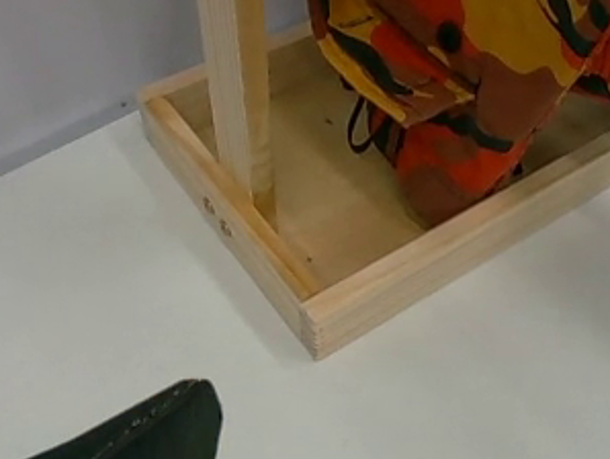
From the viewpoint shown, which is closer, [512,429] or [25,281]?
[512,429]

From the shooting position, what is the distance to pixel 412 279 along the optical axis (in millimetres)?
523

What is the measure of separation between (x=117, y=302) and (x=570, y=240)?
32.3 cm

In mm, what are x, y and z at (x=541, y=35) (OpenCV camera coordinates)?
(129, -106, 431)

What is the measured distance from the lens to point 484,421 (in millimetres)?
489

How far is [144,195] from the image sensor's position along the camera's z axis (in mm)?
617

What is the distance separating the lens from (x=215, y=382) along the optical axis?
518 mm

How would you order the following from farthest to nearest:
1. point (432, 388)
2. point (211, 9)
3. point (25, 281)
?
point (25, 281) > point (432, 388) > point (211, 9)

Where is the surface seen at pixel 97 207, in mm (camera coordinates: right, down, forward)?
(-147, -14, 612)

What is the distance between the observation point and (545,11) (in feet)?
1.388

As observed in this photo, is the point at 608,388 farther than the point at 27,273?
No

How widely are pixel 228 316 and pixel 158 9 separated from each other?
10.51 inches

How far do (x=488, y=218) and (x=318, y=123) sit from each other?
0.181 m

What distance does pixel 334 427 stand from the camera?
49.3 cm

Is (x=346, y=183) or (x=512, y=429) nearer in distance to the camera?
(x=512, y=429)

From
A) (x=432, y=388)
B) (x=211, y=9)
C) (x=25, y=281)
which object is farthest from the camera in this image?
(x=25, y=281)

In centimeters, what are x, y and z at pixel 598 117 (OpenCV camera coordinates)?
(24.4, -9.4, 64.6)

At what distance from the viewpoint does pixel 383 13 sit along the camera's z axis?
53.8cm

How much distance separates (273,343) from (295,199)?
12.1 centimetres

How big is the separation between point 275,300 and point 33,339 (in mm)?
156

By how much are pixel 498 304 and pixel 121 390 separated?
253 mm

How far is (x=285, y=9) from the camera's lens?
29.08 inches

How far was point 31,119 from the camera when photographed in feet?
2.177
